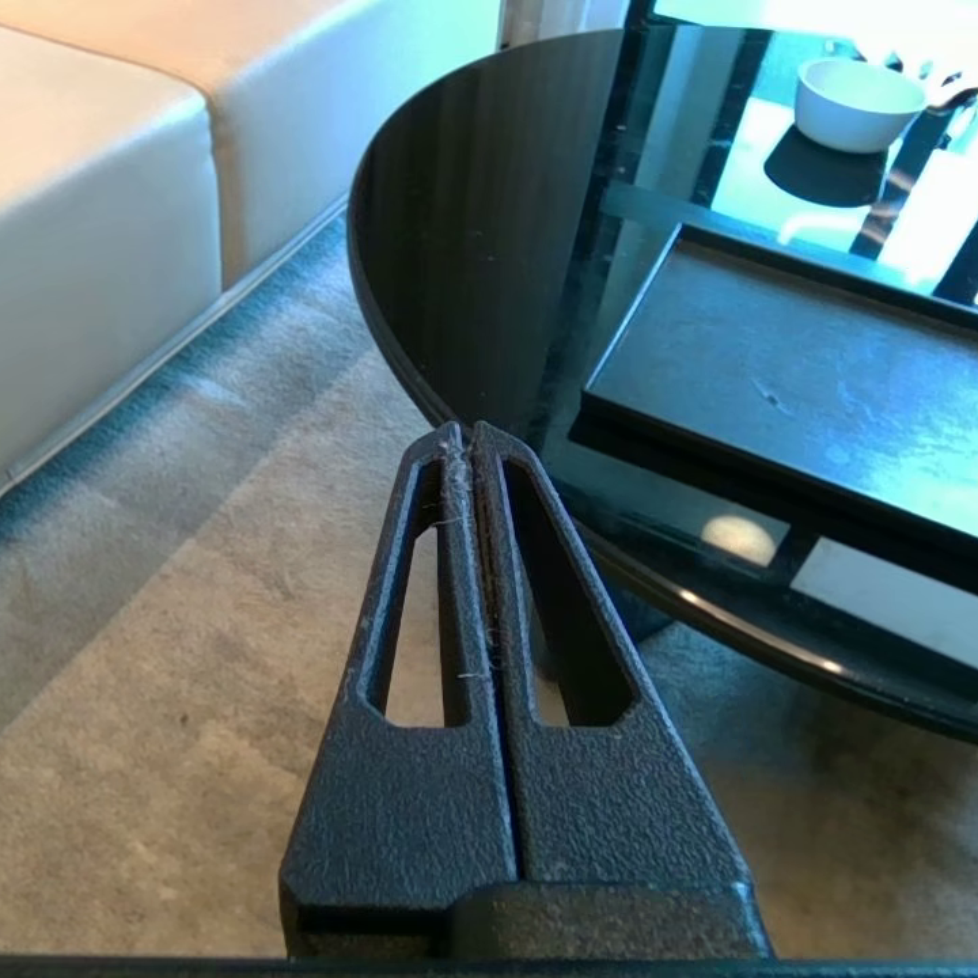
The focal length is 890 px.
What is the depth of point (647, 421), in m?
0.54
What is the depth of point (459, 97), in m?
0.87
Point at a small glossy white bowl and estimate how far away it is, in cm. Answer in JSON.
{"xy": [857, 99], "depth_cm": 86.7}
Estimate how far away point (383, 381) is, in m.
1.26
